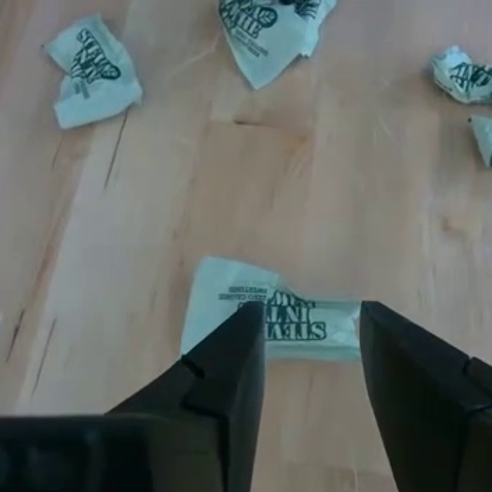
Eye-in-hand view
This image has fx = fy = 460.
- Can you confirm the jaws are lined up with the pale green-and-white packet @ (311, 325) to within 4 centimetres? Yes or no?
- yes
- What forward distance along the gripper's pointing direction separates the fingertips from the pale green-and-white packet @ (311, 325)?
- That'd be 0.035 metres.
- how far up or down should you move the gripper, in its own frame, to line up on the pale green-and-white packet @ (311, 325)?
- You'd move 0.020 metres down.
